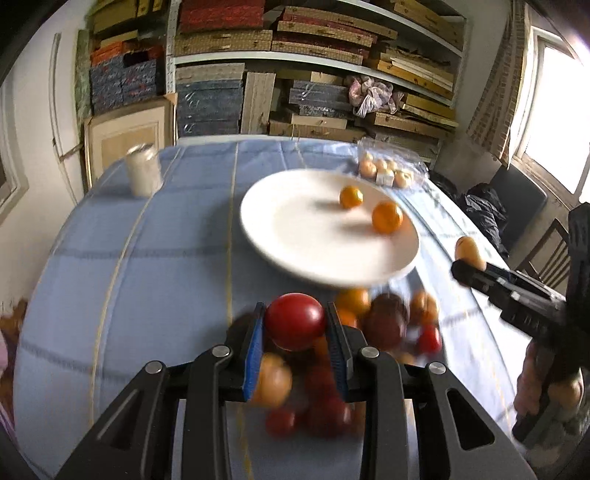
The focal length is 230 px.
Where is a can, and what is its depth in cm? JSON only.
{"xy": [143, 168], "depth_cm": 30.8}
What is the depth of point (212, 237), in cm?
29.5
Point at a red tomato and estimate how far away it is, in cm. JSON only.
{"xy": [295, 320], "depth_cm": 10.3}
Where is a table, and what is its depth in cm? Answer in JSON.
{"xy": [122, 266], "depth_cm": 23.5}
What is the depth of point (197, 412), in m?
0.046
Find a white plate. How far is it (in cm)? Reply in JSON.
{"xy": [306, 236], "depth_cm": 31.0}
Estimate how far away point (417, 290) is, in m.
0.269
